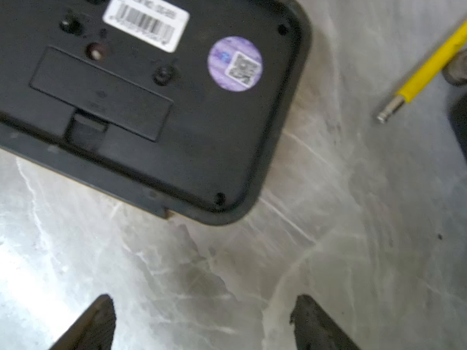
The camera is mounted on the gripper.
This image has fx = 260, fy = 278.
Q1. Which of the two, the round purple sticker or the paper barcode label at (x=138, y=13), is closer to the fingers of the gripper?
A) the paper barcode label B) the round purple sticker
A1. B) the round purple sticker

